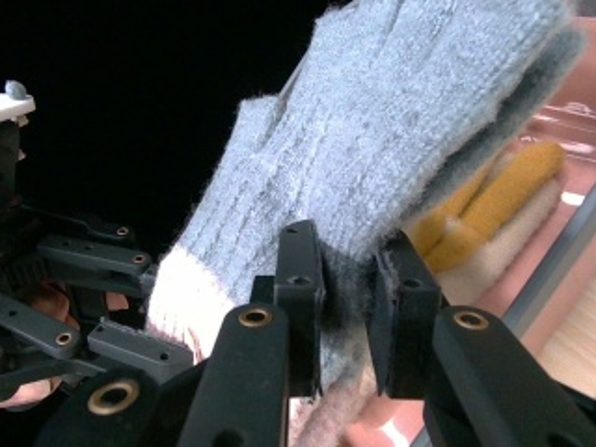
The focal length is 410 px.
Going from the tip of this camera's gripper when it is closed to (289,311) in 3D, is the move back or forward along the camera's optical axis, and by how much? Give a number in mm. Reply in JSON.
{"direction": "back", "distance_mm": 40}

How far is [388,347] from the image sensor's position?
0.07 meters

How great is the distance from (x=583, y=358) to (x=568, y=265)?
8.3 centimetres

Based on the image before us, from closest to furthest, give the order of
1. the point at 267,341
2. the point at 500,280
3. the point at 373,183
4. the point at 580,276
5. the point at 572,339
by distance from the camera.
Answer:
the point at 267,341, the point at 373,183, the point at 580,276, the point at 572,339, the point at 500,280

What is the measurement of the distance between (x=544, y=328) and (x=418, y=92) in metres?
0.14

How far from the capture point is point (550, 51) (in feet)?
0.27

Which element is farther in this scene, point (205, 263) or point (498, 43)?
point (205, 263)

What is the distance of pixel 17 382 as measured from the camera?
0.452 feet

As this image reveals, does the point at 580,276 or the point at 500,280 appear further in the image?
the point at 500,280

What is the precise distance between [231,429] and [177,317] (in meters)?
0.11

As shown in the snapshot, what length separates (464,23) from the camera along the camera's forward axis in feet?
0.28

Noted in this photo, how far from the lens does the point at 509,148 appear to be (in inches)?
9.11

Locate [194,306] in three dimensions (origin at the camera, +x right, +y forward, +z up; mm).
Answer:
(-37, 145, -30)

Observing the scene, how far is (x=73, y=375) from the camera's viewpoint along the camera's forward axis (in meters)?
0.14

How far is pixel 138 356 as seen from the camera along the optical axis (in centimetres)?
13.9

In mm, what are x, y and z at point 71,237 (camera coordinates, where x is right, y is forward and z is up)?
(-106, 189, -7)

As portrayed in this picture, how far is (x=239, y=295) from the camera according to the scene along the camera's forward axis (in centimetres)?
12.2

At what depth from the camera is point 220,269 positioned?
5.20 inches

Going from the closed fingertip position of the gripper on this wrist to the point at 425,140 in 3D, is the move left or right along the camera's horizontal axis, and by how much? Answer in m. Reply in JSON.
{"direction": "right", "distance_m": 0.018}

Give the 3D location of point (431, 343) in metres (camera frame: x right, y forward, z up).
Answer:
(0.024, 0.073, -0.022)

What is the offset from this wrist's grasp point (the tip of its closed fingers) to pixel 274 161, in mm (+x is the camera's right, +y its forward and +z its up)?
(-17, 19, 27)

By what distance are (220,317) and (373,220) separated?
67mm

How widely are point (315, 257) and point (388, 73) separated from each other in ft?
0.16

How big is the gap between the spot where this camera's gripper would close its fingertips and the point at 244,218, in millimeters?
33

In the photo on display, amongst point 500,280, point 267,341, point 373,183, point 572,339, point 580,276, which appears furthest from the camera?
point 500,280

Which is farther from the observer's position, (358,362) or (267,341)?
(358,362)

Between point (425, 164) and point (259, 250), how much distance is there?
56 mm
